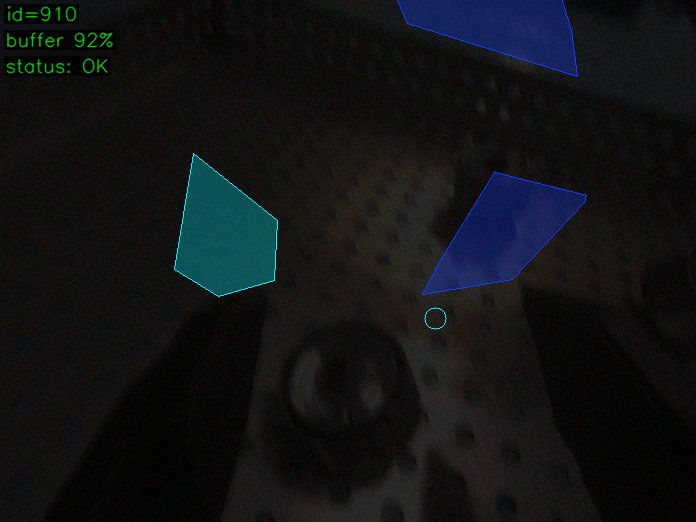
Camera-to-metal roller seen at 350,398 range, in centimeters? 11.0 cm
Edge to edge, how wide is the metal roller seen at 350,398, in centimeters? 3.3 cm
